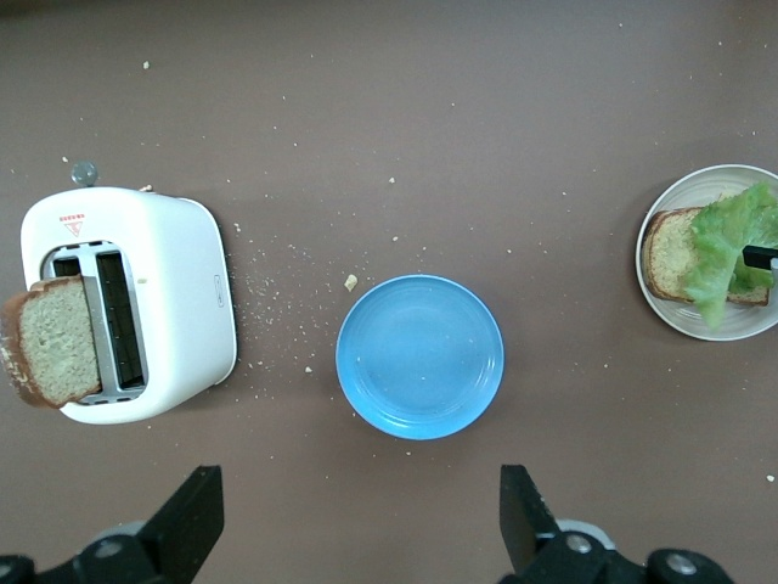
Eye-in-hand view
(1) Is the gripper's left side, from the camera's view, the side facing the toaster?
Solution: yes
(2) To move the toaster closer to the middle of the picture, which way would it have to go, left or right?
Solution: right
